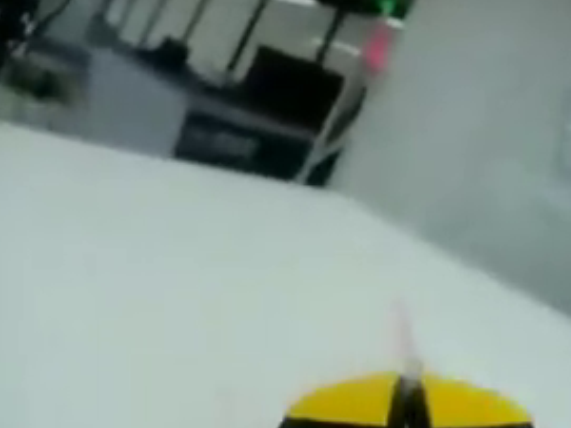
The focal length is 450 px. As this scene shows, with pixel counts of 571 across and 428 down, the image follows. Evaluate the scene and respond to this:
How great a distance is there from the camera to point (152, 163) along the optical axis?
0.604m

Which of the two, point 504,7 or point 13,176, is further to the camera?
point 504,7

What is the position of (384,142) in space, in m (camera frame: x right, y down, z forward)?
(0.706, -0.513, 3.099)

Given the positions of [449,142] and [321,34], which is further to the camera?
[321,34]

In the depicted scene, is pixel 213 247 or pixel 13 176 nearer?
pixel 13 176

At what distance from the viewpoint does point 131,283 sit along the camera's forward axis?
0.297 metres

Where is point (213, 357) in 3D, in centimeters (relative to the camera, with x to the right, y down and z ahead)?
(-4.7, 8.7, 26.2)

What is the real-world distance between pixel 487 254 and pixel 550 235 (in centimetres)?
41.7

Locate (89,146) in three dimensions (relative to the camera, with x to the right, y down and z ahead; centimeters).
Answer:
(-25.8, -7.9, 53.4)

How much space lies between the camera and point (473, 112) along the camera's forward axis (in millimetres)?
2767

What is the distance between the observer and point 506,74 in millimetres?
2643

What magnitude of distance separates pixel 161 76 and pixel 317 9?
7.331ft

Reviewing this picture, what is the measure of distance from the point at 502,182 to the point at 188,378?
8.915 feet

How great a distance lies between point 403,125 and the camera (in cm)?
302.8

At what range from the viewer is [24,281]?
23.6 centimetres

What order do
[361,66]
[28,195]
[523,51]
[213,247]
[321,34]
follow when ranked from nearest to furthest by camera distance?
[28,195] → [213,247] → [523,51] → [361,66] → [321,34]

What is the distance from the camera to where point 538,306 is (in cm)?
69.4

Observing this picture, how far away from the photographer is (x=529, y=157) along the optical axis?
100.85 inches

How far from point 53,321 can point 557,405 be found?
41.7cm

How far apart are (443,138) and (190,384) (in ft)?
9.645

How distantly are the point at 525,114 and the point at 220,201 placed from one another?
2675mm

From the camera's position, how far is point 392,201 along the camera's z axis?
304.9 centimetres

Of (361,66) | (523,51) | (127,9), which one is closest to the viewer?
(523,51)
